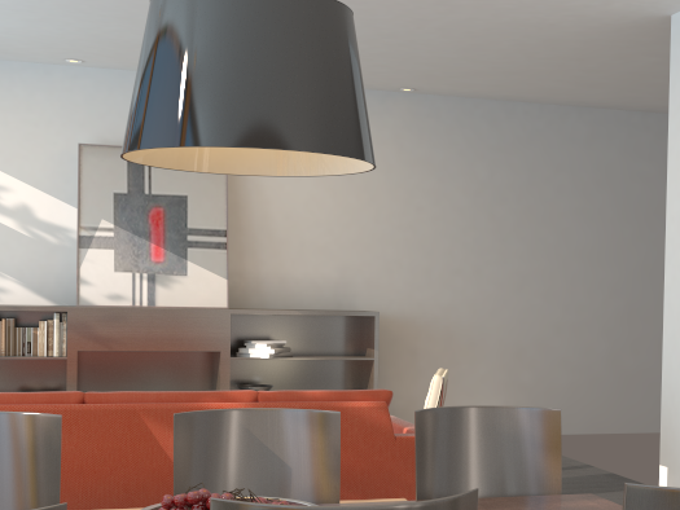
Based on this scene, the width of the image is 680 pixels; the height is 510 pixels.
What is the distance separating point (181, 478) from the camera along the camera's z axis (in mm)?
3247

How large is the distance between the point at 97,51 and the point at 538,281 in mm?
4412

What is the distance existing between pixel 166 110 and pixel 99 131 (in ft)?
25.3

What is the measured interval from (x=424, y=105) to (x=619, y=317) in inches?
110

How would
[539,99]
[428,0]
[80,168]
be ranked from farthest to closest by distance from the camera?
1. [539,99]
2. [80,168]
3. [428,0]

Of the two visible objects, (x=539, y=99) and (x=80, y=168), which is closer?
(x=80, y=168)

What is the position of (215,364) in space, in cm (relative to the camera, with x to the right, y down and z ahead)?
(-100, 89, 943)

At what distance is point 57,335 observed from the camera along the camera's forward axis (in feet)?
30.2

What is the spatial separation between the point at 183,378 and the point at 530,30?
12.8 feet

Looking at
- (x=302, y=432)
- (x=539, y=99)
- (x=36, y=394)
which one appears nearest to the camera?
(x=302, y=432)

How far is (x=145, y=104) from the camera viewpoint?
2493 mm

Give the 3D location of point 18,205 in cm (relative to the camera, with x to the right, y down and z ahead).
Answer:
(-261, -40, 980)

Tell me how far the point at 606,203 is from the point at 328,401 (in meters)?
6.27

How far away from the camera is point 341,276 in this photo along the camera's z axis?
1036cm

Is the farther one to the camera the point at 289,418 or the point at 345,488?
the point at 345,488

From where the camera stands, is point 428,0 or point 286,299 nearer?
point 428,0

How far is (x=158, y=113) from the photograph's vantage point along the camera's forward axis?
2453mm

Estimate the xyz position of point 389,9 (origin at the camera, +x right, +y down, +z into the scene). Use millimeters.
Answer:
(325, -1577, 7521)

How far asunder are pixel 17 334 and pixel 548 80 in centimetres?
476

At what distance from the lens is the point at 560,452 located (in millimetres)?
3476

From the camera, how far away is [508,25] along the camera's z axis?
7.78m

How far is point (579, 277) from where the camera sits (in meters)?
10.9

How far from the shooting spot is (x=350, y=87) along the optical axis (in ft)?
8.31
